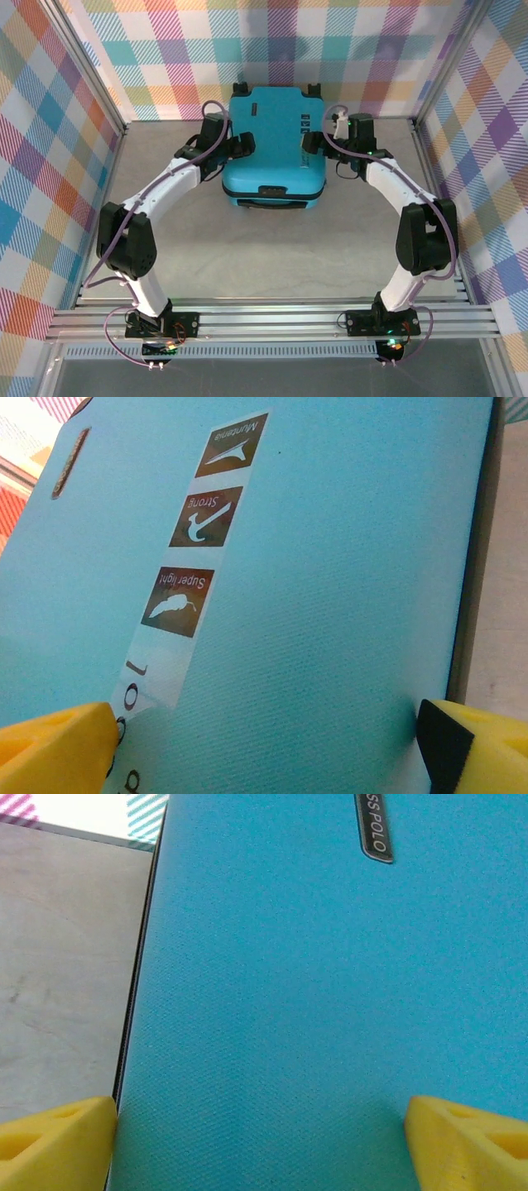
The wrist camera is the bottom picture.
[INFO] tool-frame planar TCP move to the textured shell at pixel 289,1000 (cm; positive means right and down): (0.9, -2.5)
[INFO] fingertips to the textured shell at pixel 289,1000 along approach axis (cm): 2.4
